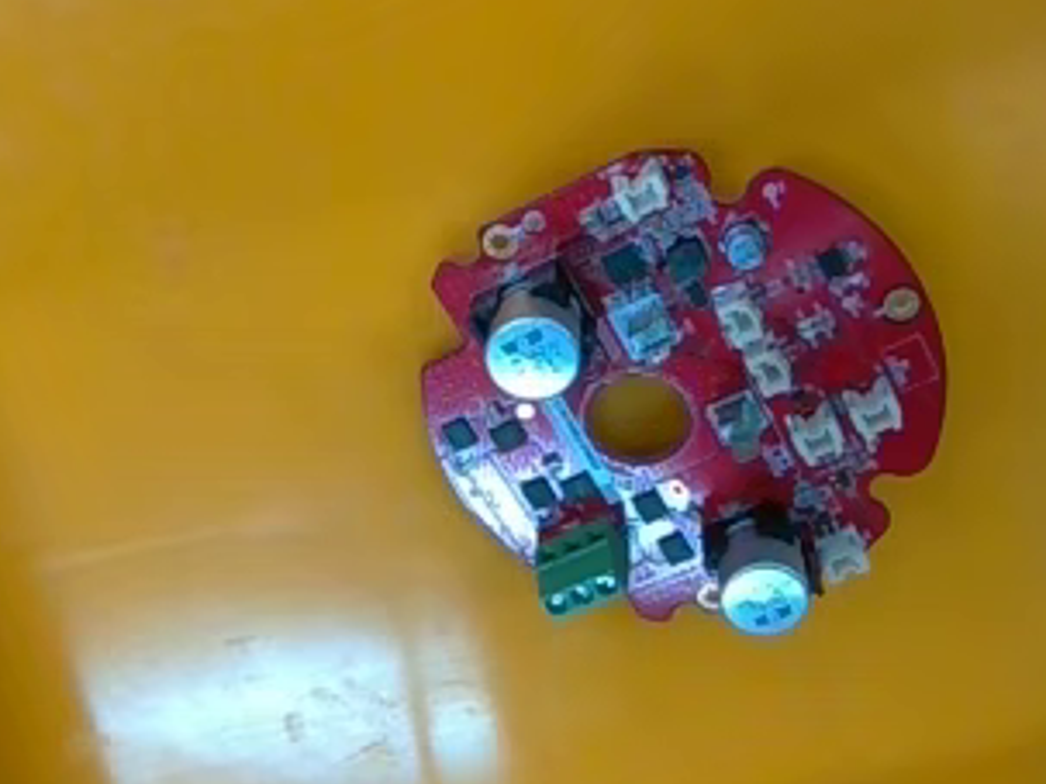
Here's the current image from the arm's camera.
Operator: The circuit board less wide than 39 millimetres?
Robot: no
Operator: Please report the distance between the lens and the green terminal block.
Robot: about 246 millimetres
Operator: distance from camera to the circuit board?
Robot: about 236 millimetres
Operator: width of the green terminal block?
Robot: about 16 millimetres
